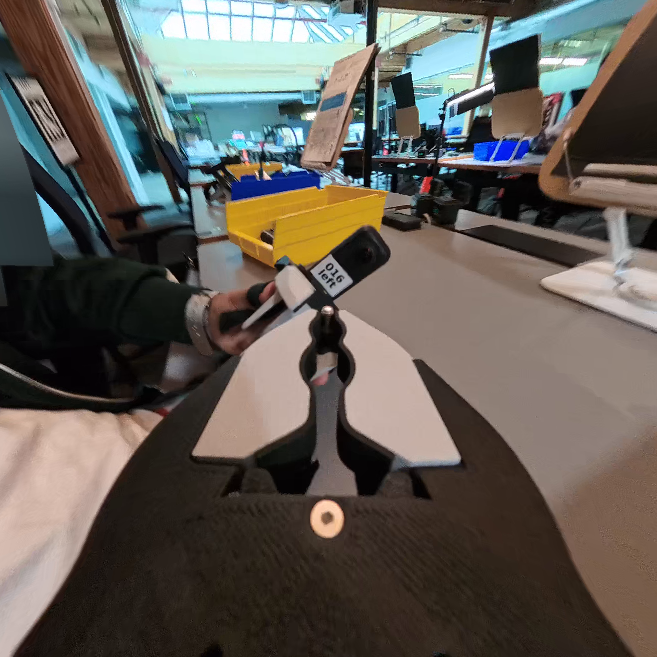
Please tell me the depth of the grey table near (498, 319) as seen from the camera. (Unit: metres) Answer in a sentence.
The photo places the grey table near (498, 319) at a depth of 0.355 metres.
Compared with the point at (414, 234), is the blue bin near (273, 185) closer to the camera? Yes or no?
no
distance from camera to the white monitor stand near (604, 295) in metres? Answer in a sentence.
The white monitor stand near (604, 295) is at a depth of 0.379 metres.
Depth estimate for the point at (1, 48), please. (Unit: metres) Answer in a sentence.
From the viewpoint of this photo, the point at (1, 48) is 2.990 metres away.
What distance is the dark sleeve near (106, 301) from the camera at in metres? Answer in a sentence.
Looking through the camera, the dark sleeve near (106, 301) is about 0.307 metres away.
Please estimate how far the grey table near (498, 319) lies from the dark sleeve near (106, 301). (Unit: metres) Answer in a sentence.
Going straight from the grey table near (498, 319) to the dark sleeve near (106, 301) covers 0.469 metres.
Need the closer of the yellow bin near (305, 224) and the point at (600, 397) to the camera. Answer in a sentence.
Of the yellow bin near (305, 224) and the point at (600, 397), the shallower in depth is the point at (600, 397).
